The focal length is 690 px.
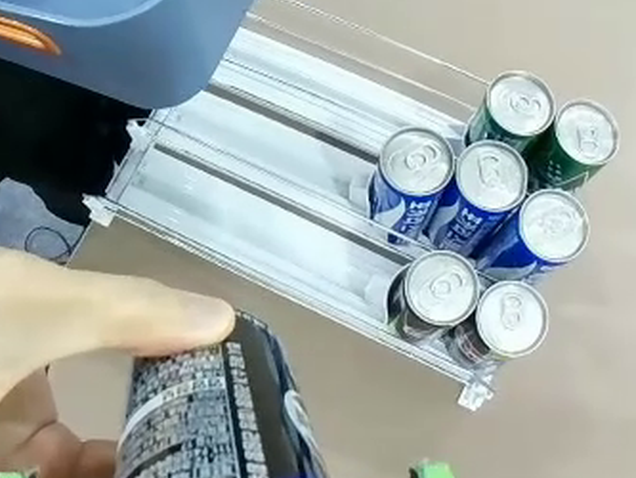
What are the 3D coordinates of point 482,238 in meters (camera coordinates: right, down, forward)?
(0.127, -0.001, 0.522)

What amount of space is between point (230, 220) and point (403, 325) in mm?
185

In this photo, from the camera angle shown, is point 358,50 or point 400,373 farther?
point 358,50

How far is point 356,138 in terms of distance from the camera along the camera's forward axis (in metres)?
0.619

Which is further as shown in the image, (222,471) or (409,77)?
(409,77)

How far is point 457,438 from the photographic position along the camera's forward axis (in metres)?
0.557

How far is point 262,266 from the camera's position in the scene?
59.0 cm

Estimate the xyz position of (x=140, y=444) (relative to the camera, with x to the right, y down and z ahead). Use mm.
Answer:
(-37, 44, 139)

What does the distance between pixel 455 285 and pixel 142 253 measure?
283 millimetres

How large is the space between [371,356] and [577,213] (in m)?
0.213

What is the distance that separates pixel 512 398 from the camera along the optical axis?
56.6 cm

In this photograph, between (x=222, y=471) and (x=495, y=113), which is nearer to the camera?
(x=222, y=471)

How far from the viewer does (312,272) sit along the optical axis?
588 mm

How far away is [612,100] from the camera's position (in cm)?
63.8

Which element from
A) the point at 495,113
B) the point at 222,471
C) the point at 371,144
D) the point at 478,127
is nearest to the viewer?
the point at 222,471

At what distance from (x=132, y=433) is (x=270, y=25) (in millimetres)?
566

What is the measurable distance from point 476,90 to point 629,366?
0.290m

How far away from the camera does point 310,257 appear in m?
0.592

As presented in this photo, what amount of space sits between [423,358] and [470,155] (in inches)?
7.26

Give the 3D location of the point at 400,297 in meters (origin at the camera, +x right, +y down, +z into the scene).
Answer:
(0.060, 0.042, 0.494)

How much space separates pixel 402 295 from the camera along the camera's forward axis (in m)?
0.480

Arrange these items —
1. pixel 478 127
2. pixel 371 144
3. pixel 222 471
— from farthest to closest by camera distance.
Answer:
1. pixel 371 144
2. pixel 478 127
3. pixel 222 471

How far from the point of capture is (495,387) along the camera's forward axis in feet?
1.865
